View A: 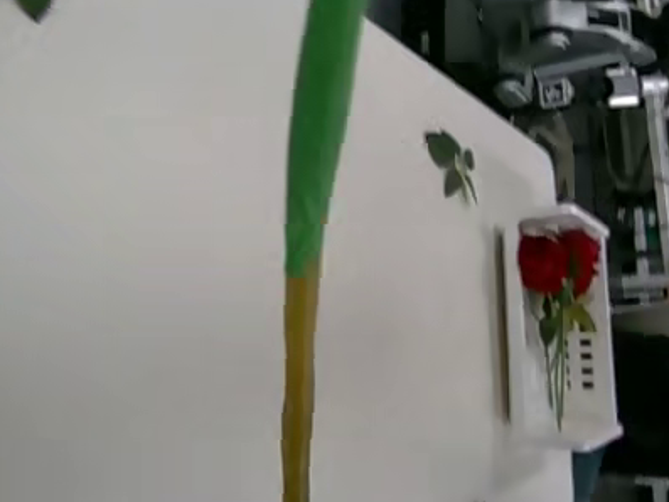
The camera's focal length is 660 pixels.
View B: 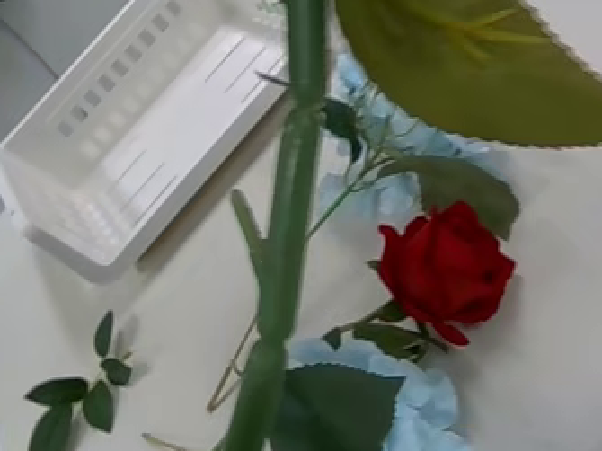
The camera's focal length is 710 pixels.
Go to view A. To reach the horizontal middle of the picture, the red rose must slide left.
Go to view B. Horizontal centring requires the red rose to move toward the left.
